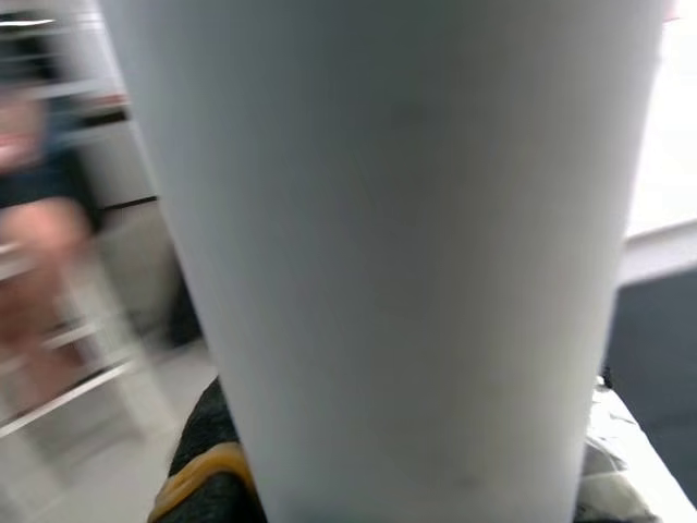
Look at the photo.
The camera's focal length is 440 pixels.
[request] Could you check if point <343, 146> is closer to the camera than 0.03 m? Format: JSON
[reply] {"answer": false}
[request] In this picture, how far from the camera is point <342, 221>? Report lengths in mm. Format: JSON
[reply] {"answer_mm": 49}
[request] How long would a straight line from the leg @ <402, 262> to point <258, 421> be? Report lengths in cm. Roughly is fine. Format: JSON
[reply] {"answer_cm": 3}
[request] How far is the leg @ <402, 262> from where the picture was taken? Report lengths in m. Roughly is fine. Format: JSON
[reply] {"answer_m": 0.05}
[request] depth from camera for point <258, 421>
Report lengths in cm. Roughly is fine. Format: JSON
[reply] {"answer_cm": 6}
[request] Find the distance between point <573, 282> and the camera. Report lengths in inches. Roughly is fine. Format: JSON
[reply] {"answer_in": 2}
